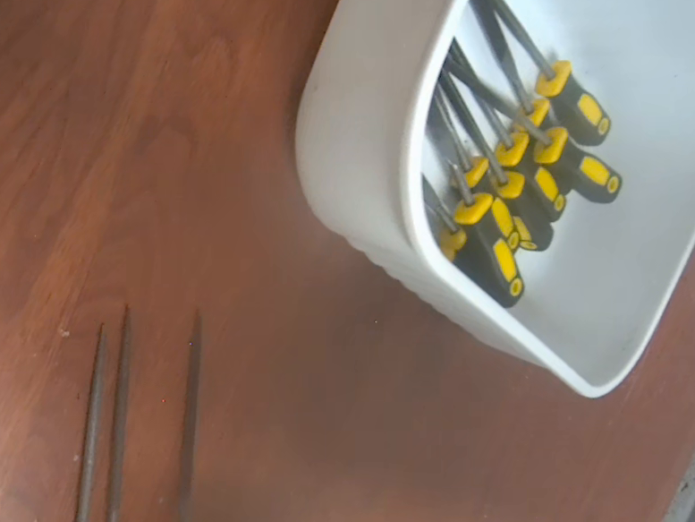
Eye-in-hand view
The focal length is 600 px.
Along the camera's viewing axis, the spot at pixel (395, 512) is 37.2 cm out.
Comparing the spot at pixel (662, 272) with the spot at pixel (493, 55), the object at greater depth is the spot at pixel (662, 272).
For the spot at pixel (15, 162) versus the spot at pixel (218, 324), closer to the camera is the spot at pixel (15, 162).
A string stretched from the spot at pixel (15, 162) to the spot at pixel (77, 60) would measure 3.6 cm.
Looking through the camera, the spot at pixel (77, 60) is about 17.6 cm away.
